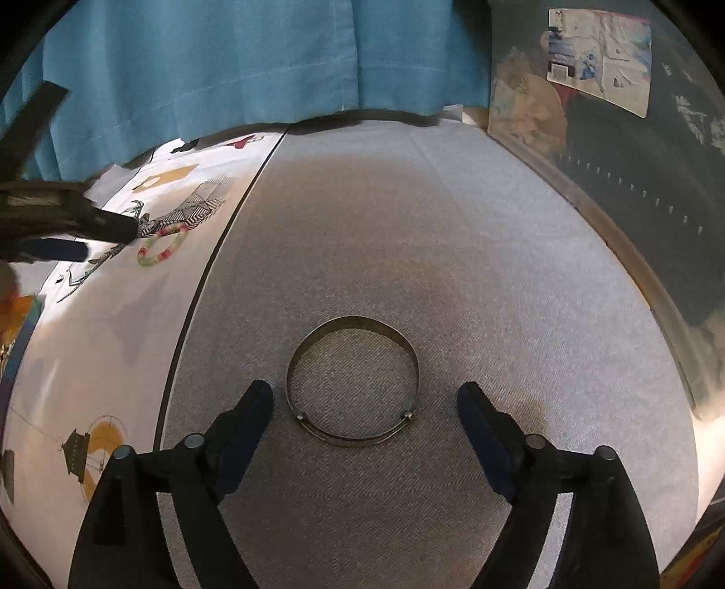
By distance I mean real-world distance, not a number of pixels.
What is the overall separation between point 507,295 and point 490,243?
0.052 metres

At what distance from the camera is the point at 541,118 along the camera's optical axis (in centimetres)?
24.9

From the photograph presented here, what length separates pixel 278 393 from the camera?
120 millimetres

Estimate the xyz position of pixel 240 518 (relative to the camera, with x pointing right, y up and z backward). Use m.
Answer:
(-0.051, -0.087, -0.082)

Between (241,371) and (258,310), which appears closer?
(241,371)

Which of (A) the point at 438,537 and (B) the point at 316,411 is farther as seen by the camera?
(B) the point at 316,411

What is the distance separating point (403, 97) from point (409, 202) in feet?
0.953

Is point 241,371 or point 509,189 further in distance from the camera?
point 509,189

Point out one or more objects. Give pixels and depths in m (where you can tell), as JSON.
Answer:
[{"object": "grey woven cloth", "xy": [453, 253], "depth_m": 0.180}, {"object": "thin metal bangle", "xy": [352, 378]}, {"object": "clear plastic bin", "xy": [611, 150]}]

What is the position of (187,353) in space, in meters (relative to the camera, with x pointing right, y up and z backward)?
(-0.097, -0.026, -0.131)

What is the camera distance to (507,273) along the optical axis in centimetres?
16.8

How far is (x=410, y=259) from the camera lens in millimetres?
177

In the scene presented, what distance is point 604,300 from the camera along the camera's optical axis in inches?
5.93

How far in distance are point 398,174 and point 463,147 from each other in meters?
0.155

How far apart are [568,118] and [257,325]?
1.222ft

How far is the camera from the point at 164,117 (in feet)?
1.160

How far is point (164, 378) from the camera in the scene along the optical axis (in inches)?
4.75

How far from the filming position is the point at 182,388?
0.118 m
